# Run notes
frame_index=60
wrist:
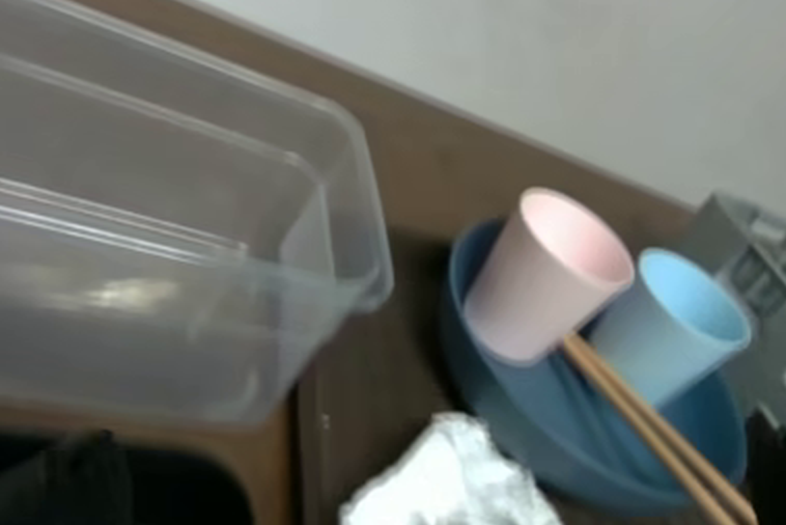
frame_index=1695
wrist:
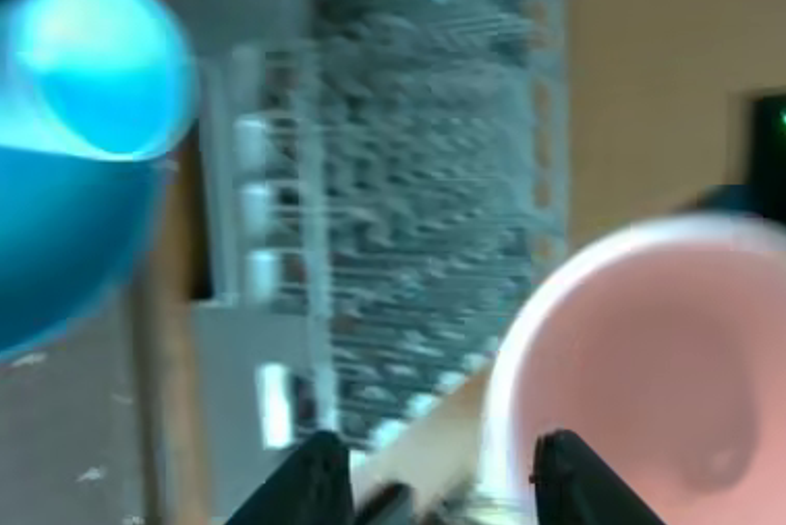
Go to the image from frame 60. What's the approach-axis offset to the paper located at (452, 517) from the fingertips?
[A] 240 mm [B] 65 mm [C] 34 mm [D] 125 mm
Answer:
[D]
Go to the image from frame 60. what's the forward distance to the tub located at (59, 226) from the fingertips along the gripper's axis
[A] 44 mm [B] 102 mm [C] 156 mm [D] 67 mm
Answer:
[B]
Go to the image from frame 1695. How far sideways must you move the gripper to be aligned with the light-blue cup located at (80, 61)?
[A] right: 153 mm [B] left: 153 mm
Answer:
[B]
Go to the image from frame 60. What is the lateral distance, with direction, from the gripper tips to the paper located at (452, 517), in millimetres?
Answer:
Right: 7 mm.
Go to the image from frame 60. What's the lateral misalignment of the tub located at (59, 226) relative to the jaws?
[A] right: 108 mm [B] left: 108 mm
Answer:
[B]
